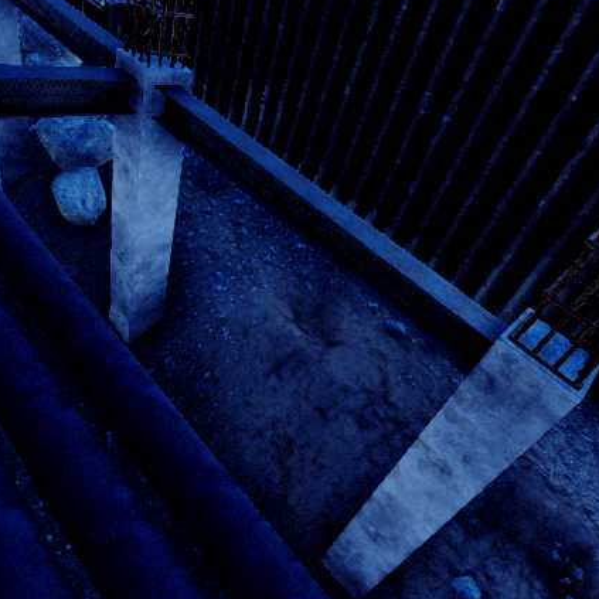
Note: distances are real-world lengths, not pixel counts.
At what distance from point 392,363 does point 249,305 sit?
2.55 meters

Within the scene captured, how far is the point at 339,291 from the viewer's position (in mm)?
8522

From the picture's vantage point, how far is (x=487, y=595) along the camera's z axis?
5276 mm

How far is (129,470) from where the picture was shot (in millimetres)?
6775

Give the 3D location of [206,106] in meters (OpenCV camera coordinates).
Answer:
(-1.02, -2.11, 4.96)

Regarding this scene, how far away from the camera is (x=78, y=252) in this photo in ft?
28.0

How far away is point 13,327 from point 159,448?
7.70 feet

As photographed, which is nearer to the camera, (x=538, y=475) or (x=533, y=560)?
(x=533, y=560)

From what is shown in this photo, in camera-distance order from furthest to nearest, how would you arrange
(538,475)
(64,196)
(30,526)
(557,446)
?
(64,196) → (557,446) → (538,475) → (30,526)

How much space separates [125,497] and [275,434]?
2.57 metres

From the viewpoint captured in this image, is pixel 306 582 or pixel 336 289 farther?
pixel 336 289

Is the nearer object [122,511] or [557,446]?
[122,511]

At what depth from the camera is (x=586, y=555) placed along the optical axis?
5440mm

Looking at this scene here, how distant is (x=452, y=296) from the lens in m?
3.51

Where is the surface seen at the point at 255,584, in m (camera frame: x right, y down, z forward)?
(-0.39, 2.58, 4.15)

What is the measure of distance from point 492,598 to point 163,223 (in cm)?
626

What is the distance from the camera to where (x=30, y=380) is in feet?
16.2

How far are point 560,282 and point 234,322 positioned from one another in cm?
546

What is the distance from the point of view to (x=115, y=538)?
407 cm

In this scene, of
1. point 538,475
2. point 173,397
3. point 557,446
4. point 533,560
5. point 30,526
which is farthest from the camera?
point 173,397

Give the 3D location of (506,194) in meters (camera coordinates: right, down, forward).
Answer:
(3.21, -1.63, 6.93)

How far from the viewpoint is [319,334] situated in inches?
300

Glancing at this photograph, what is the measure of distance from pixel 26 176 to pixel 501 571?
10.8 metres
